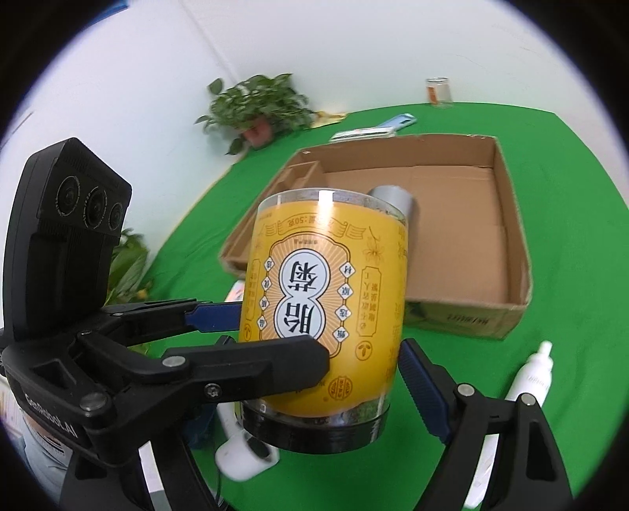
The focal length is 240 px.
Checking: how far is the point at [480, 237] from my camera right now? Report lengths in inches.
I'd say 10.7 inches.
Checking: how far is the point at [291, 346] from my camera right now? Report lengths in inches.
Estimated at 3.0 inches.
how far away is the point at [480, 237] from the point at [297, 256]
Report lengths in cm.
Just about 29.1 centimeters.
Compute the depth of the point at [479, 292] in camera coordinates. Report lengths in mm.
Around 234 millimeters.
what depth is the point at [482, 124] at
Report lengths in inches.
It's about 19.2 inches away.
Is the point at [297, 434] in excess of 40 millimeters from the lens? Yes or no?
yes
